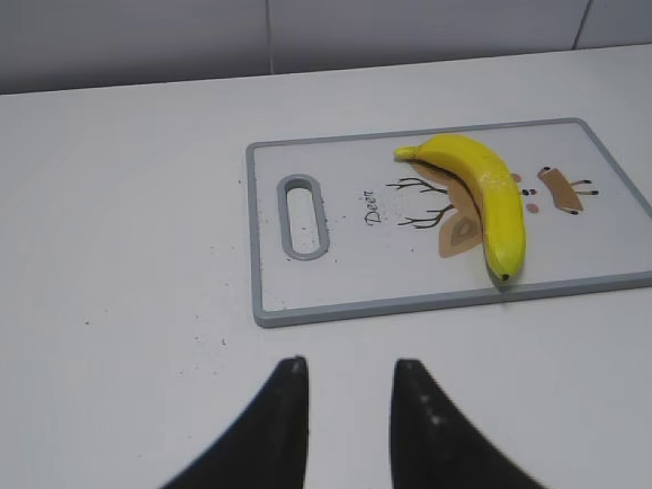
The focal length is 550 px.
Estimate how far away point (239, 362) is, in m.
0.400
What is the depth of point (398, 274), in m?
0.451
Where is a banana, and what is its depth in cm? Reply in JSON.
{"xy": [461, 154], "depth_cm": 51.2}
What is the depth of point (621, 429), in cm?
37.1
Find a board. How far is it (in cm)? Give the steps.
Pixel: (363, 233)
Edge pixels: (250, 235), (646, 202)
Apparent size = √((646 − 250)² + (235 − 202)²) = 397 px
True size ≈ 36.4 cm
Distance from the camera = focal length × true size ÷ apparent size = 550 × 36.4 ÷ 397 = 50.4 cm
